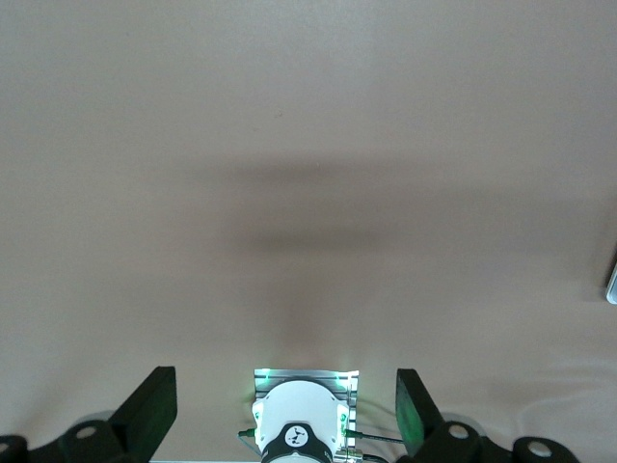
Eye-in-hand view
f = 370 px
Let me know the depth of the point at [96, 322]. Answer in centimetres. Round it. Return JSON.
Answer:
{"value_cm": 66}
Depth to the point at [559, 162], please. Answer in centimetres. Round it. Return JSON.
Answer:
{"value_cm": 53}
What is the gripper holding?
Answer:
Nothing, it's empty.
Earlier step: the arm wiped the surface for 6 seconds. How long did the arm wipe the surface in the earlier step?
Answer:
The arm wiped the surface for 6 seconds.
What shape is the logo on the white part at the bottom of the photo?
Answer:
The logo is round.
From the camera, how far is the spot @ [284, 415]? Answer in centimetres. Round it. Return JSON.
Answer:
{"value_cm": 65}
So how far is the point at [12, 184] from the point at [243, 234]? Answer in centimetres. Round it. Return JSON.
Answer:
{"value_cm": 35}
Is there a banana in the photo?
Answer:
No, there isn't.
